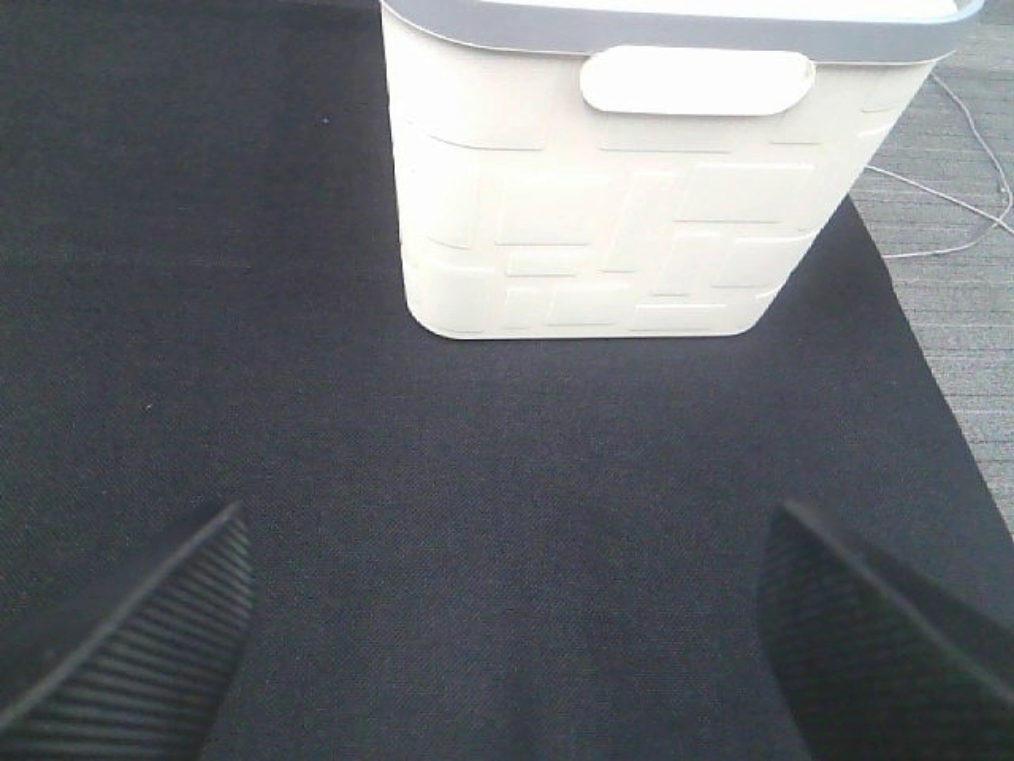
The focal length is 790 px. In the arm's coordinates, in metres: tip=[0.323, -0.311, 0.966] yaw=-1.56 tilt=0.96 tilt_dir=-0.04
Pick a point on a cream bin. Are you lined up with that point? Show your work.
Cream bin: at (650, 175)
Spot straight below the gripper: below the picture
Gap right in the picture ≈ 0.075 m
Gap up in the picture ≈ 0.216 m
Picture right, in the arm's axes = (cos(yaw), sin(yaw)) = (cos(-1.56), sin(-1.56)) = (0.011, -1.000)
Picture up, in the arm's axes = (-sin(yaw), cos(yaw)) = (1.000, 0.011)
Move = gap right * picture right + gap up * picture up = 0.075 * (0.011, -1.000) + 0.216 * (1.000, 0.011) = (0.217, -0.073) m
Goal = tip + move = (0.323, -0.311) + (0.217, -0.073) = (0.540, -0.384) m
Length of the move = sqrt(0.217^2 + (-0.073)^2) = 0.229 m
Lined up (within 0.02 m)? 0.229 >= 0.02, so no
